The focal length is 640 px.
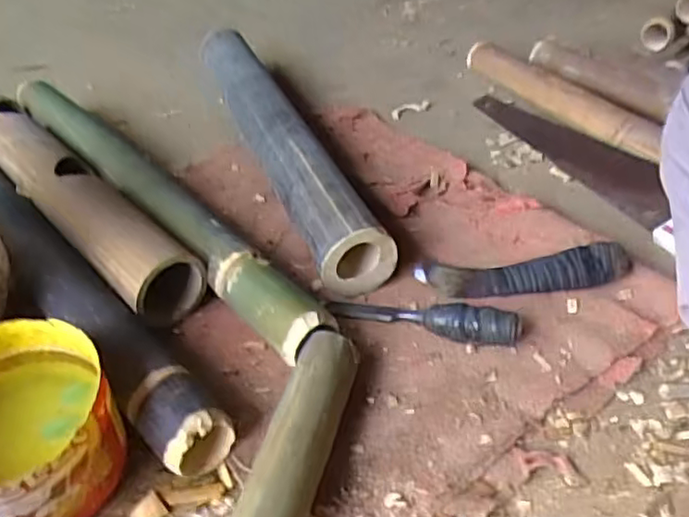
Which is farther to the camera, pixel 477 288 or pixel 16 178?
pixel 16 178

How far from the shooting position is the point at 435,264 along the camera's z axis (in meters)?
0.704

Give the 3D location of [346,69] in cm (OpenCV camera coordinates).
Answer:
(0.3, -32.1, 108.7)

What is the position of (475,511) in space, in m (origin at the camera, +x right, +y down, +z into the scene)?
(0.102, 0.197, 0.501)

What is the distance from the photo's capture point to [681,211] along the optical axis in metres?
0.459

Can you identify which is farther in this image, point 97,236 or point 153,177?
point 153,177

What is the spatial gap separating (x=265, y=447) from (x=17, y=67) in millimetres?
1029

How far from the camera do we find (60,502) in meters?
0.467

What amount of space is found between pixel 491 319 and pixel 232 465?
0.267 metres

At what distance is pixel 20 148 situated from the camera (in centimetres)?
77.8

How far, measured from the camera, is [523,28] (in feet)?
4.231

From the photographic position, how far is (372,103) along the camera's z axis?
1011mm

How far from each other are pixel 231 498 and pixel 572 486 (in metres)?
0.275

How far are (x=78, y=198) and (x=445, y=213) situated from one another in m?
0.415

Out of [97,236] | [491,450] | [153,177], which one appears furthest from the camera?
[153,177]

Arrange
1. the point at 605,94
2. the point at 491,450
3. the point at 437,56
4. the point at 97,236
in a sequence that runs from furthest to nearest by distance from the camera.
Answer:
the point at 437,56
the point at 605,94
the point at 97,236
the point at 491,450

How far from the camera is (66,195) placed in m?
0.701

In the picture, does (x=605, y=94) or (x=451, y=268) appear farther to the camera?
(x=605, y=94)

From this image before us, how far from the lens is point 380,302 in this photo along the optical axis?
671 millimetres

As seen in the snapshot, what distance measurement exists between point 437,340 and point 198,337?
0.236m

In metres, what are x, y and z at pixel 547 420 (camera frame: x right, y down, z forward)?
(0.177, 0.141, 0.562)

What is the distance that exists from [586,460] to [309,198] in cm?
36.3

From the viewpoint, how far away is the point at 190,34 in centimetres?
146.1
